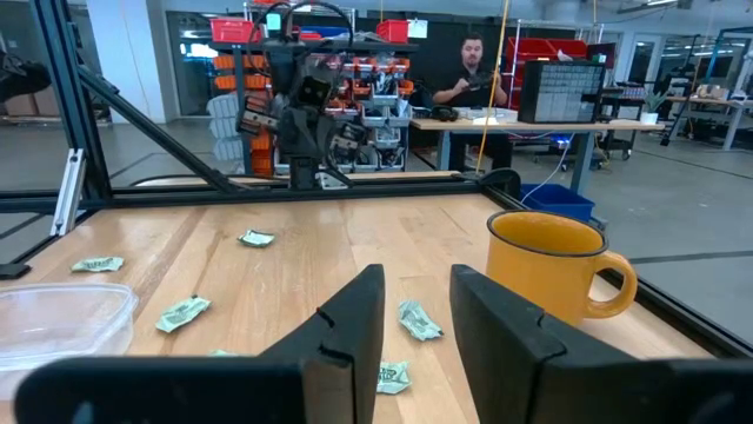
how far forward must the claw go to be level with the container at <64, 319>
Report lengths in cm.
21.3 cm.
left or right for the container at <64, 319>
Left.
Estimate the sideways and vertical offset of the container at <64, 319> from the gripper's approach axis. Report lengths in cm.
32.0 cm left; 17.1 cm down.
